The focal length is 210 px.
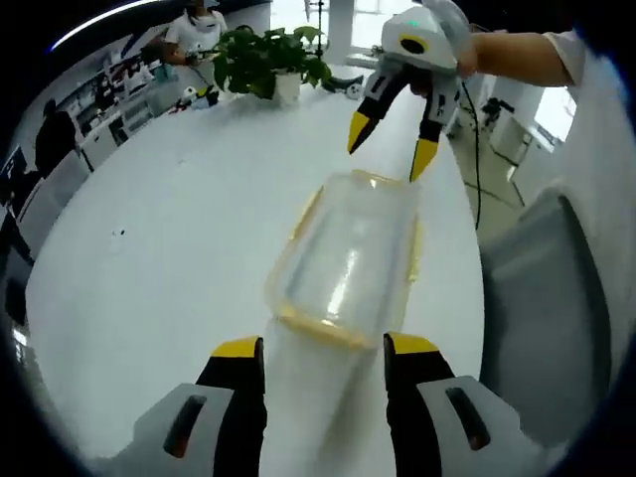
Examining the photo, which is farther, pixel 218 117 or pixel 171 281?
pixel 218 117

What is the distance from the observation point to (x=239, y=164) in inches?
14.13

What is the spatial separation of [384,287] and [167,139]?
0.69m

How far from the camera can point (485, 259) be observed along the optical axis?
0.27 m

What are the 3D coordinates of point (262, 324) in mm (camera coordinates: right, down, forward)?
(-63, 89, 200)

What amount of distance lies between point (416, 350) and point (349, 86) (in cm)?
80.7

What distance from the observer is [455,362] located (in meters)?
0.18

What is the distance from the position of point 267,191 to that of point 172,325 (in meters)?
0.24

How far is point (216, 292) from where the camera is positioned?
0.706 ft

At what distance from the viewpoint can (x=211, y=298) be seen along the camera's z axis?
210 mm

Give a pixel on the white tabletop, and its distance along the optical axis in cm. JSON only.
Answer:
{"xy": [169, 248], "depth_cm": 24.4}

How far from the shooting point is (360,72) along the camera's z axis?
1.05 meters

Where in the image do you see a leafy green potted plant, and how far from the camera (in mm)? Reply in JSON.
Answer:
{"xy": [263, 62], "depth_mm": 395}

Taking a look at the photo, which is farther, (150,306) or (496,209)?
(496,209)

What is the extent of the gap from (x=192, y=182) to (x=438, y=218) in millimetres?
437

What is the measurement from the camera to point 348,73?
0.97 m

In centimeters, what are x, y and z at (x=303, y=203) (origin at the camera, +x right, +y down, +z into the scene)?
(-2.9, -5.2, 30.5)

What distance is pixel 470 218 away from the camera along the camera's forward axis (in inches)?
12.26

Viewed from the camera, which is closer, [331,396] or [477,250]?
[331,396]
